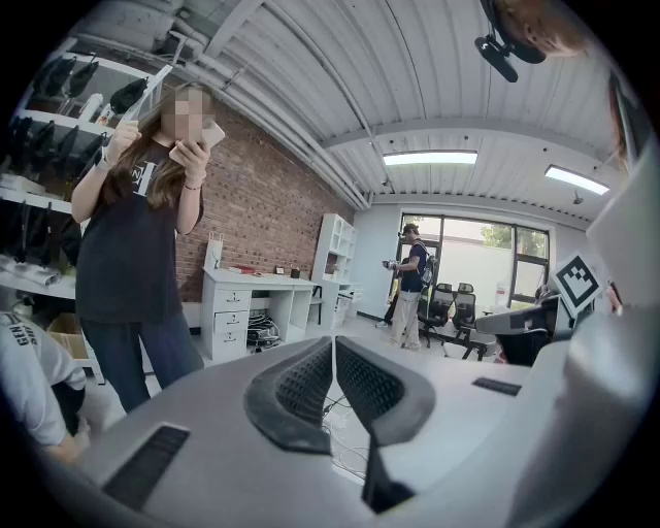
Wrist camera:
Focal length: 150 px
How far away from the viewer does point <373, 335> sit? 2337 mm
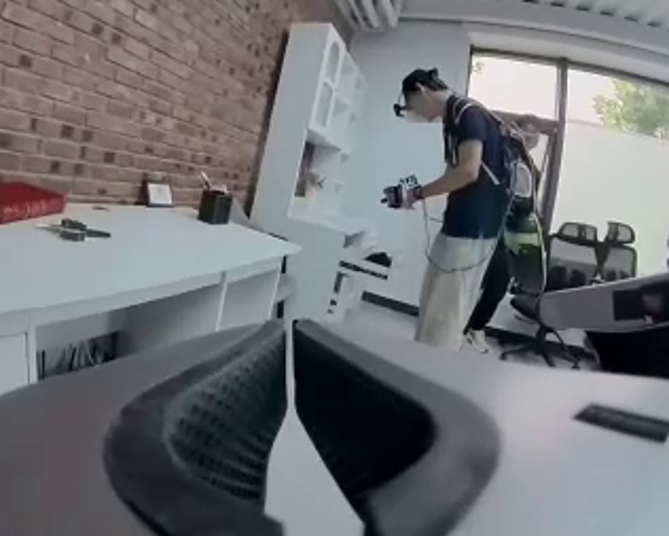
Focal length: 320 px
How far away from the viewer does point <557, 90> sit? 2465 mm
